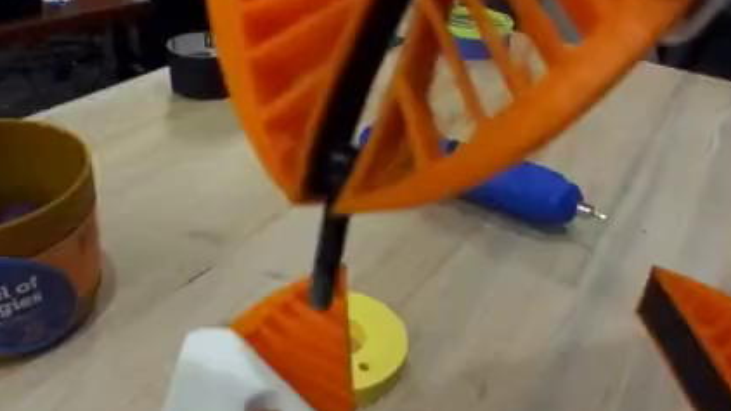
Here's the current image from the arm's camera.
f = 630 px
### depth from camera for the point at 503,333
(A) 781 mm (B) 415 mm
B

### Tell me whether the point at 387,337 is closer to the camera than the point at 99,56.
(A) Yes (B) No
A

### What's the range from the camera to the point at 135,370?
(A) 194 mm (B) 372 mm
B

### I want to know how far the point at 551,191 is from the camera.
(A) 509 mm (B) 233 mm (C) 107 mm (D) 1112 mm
A

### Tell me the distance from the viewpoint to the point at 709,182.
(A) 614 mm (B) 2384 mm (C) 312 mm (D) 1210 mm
A

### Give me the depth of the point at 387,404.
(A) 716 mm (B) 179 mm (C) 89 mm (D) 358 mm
D

